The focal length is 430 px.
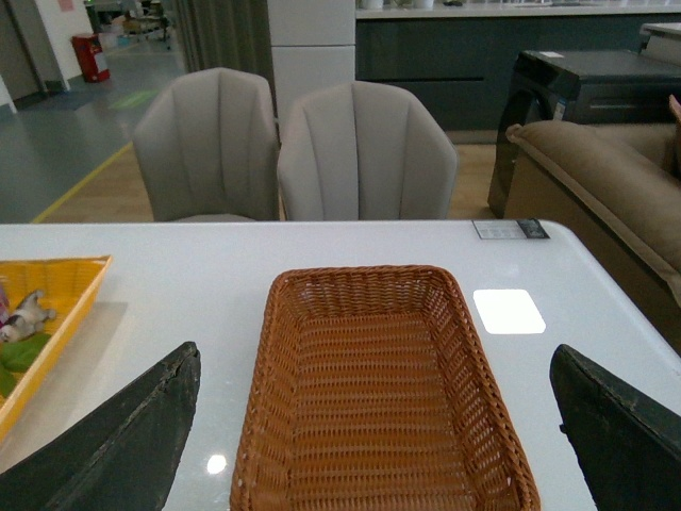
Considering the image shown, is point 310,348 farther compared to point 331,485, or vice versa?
point 310,348

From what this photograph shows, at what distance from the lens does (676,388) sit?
51.3 cm

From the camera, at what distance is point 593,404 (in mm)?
84

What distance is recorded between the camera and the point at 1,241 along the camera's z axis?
0.78m

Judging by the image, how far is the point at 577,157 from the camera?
4.217 feet

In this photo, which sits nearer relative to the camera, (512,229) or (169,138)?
(512,229)

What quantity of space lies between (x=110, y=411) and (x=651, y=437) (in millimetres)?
93

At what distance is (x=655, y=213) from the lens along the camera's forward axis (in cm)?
101.3

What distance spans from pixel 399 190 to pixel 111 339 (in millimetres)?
827

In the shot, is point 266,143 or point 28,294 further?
point 266,143

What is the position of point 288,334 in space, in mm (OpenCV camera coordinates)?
(-64, 93, 530)

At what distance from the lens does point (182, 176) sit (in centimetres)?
141.8

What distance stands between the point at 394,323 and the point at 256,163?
899 millimetres

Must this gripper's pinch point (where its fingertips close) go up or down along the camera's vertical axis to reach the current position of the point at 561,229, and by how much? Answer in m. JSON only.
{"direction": "up", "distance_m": 0.083}

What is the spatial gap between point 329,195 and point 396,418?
800mm

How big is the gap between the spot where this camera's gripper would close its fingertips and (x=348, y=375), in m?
0.42

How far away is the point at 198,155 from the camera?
4.573ft

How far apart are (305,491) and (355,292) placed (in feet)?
0.86

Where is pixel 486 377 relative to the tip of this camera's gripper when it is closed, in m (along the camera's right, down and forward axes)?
(0.140, 0.095, 0.325)

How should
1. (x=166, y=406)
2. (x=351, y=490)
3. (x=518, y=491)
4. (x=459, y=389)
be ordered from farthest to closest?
(x=459, y=389) > (x=351, y=490) > (x=518, y=491) > (x=166, y=406)

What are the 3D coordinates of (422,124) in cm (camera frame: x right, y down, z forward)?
(21.1, -34.8, 107.9)

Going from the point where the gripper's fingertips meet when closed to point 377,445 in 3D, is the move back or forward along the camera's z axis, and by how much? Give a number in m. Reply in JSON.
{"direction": "forward", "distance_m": 0.327}

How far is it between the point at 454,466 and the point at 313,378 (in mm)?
179

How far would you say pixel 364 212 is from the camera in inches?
48.04

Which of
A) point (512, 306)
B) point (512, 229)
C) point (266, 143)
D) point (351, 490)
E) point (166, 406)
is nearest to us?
point (166, 406)

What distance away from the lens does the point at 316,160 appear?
1122 mm

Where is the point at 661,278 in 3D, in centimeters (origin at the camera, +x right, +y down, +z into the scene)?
(71.7, 4.0, 93.7)
